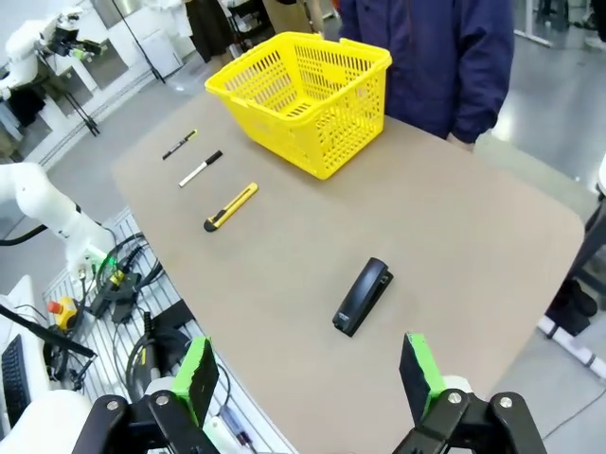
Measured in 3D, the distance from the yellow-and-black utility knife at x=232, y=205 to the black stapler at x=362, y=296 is 0.364 m.
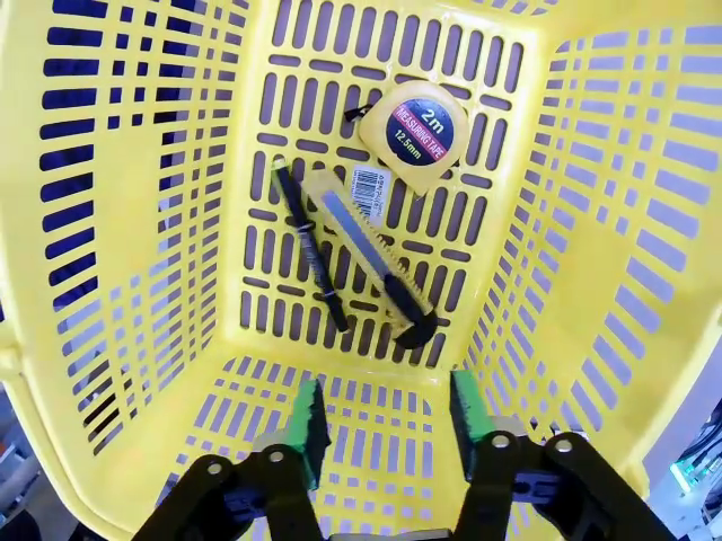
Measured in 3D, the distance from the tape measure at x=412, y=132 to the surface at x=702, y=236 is 0.168 m.
